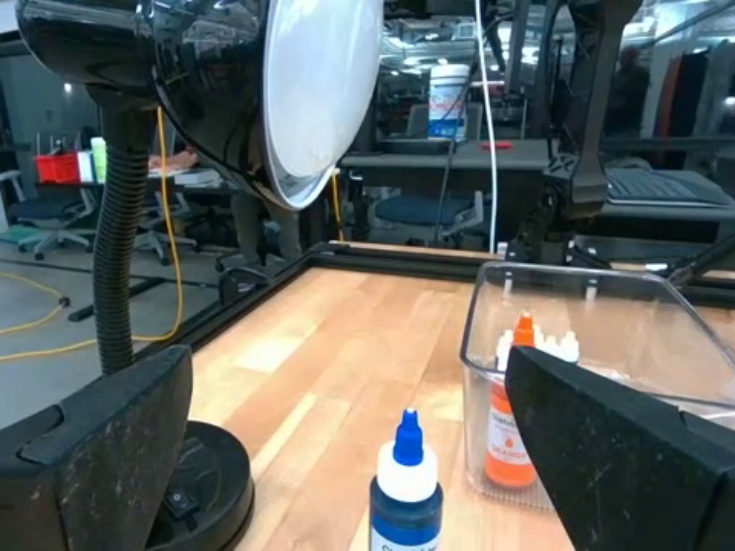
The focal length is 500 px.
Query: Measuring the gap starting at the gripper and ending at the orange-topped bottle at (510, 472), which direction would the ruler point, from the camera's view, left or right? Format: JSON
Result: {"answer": "right"}
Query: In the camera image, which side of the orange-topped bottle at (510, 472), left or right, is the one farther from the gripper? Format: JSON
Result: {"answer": "right"}
